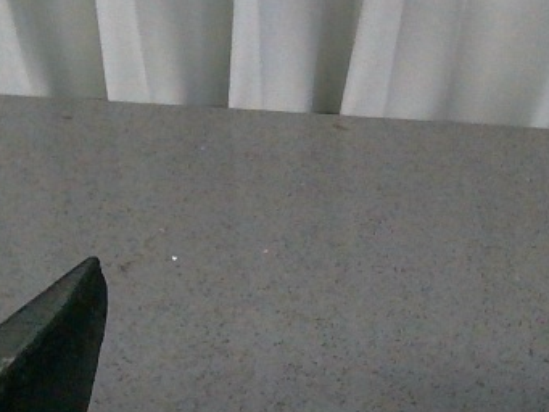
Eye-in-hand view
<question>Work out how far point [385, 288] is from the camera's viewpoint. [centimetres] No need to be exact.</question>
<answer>47 centimetres</answer>
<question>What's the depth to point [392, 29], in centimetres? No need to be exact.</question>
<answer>60 centimetres</answer>
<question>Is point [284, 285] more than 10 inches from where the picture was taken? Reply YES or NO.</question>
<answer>YES</answer>
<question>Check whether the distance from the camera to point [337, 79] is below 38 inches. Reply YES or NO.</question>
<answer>YES</answer>
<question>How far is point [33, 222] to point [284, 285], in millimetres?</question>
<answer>215 millimetres</answer>
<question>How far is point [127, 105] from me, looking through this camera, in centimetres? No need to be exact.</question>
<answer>69 centimetres</answer>
